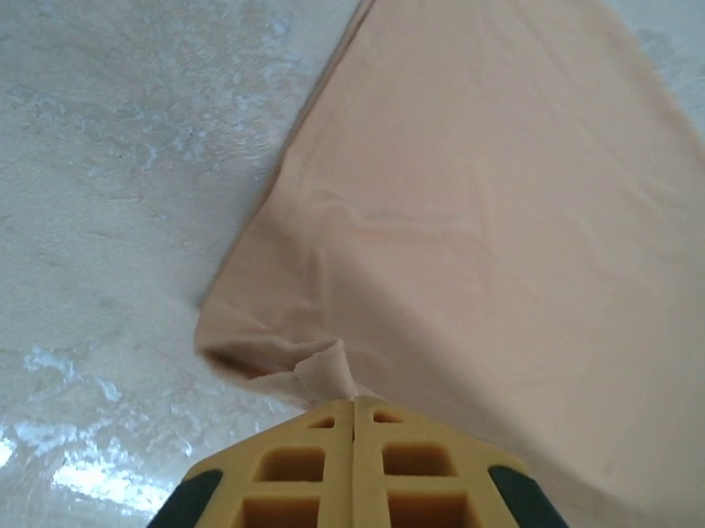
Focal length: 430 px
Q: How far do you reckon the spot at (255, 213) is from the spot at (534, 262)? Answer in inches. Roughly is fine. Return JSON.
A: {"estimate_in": 8}
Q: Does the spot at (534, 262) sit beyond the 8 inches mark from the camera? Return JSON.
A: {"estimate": true}
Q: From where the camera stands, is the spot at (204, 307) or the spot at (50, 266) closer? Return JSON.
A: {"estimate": "spot at (50, 266)"}
